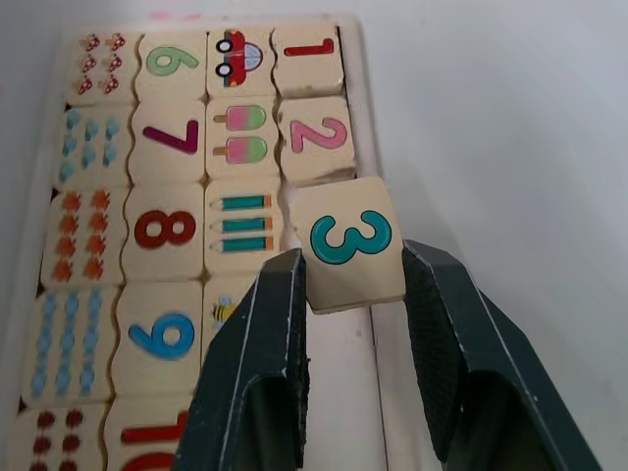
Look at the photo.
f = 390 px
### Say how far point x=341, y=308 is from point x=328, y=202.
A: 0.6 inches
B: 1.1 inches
B

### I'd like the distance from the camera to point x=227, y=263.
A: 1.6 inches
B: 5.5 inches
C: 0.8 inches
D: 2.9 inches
B

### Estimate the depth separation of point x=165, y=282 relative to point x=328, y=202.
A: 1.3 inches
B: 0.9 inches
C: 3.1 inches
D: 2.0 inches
A

